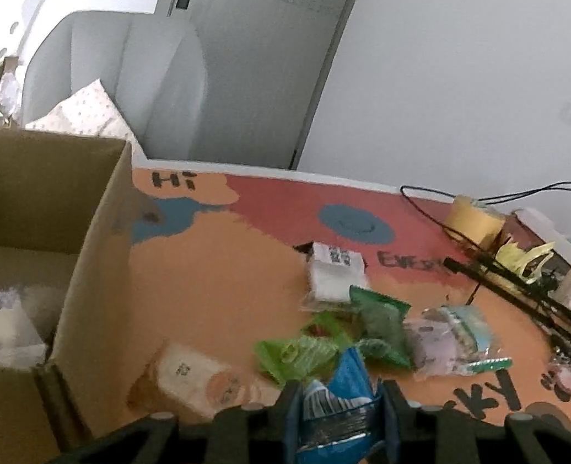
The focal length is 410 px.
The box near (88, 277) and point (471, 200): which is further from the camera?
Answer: point (471, 200)
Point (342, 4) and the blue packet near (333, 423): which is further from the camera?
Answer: point (342, 4)
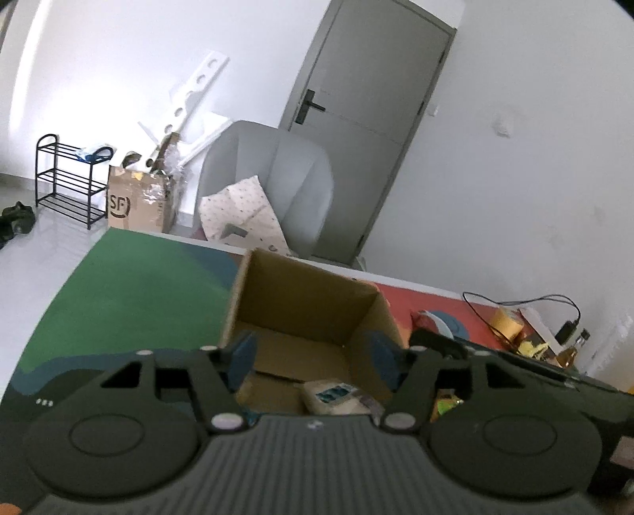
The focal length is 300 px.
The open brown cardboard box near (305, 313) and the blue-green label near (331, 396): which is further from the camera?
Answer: open brown cardboard box
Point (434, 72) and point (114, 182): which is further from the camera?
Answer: point (434, 72)
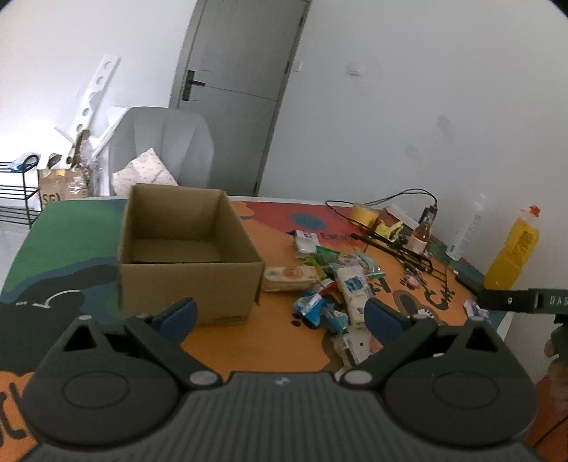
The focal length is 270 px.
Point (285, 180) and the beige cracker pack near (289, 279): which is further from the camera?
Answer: point (285, 180)
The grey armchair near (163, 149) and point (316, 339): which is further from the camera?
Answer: grey armchair near (163, 149)
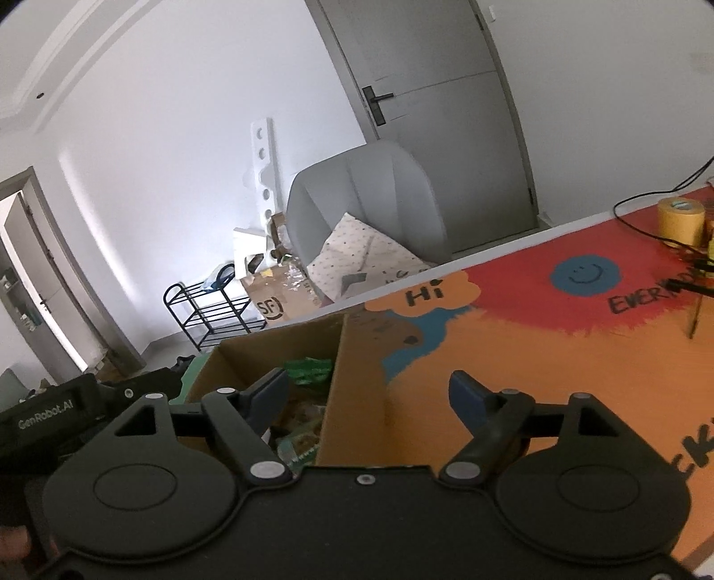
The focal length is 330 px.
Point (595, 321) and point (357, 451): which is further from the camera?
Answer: point (595, 321)
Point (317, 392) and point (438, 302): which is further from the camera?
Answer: point (438, 302)
